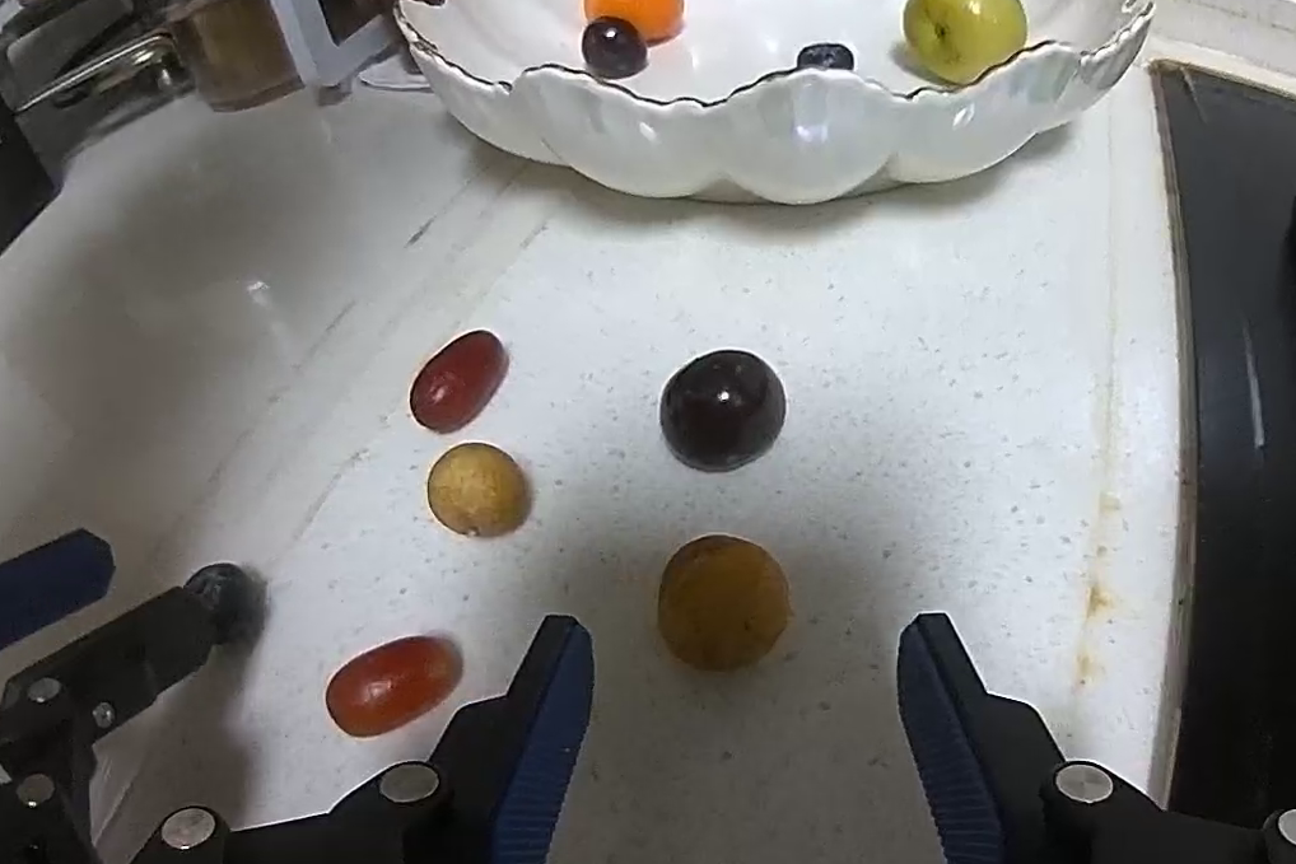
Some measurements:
Reading the image from its top edge downward, does the green fruit located at <963, 19> come after the brown fruit located at <722, 599>?
no
Viewing this image upside down (turned, not mirrored), which side of the green fruit located at <963, 19> is the brown fruit located at <722, 599> on, right or left?
right
Trimming the image from the bottom edge upward, which of the dark fruit located at <722, 404> or the brown fruit located at <722, 599> stays visible longer?
the dark fruit
If the image is revealed gradually from the bottom up, which of the green fruit located at <963, 19> or the dark fruit located at <722, 404> appears first?
the dark fruit
Which of the green fruit located at <963, 19> or the brown fruit located at <722, 599> would a ball rolled straight from the camera at constant speed take longer to hit, if aimed at each in turn?
the green fruit
If someone behind the camera can't find the green fruit located at <963, 19>, should I say check to the right or left of the dark fruit located at <722, 404>?
right
